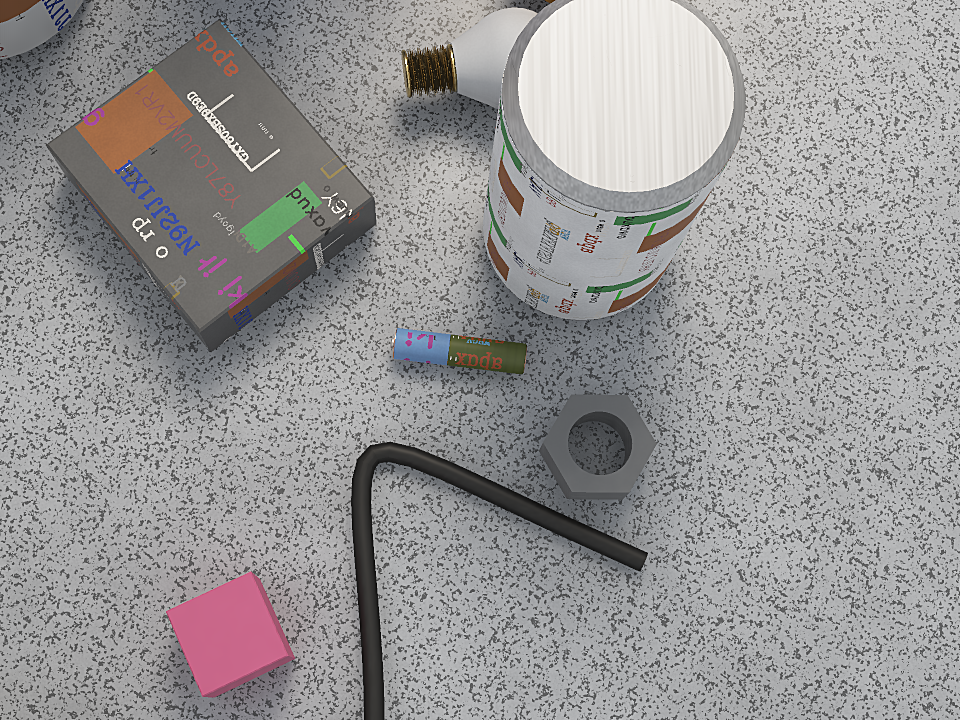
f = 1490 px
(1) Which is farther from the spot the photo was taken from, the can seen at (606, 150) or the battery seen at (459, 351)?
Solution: Farther: the battery
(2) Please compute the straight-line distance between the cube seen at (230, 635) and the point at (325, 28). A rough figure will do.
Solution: Approximately 22cm.
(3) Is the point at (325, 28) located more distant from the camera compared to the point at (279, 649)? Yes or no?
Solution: Yes.
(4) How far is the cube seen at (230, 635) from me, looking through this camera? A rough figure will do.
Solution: Approximately 45cm.
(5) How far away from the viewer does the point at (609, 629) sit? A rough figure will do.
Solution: Estimated at 49cm.
